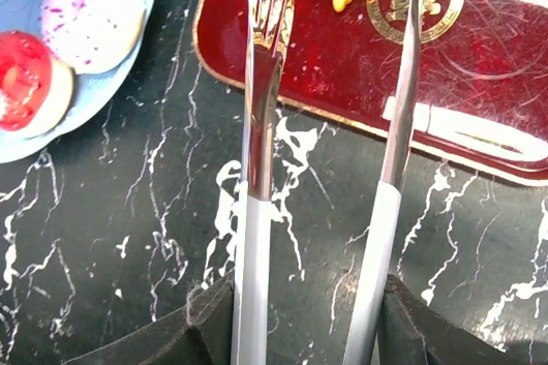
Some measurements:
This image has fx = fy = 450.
[request] Which side edge of the image, left or right, would the red donut at (20, 78) reach if pushed sideways along the longest route out?
[reply] right
[request] To approach the pink donut at (92, 13) from its side facing toward the gripper, should you come in from the left or right, in the camera's view?
[reply] right
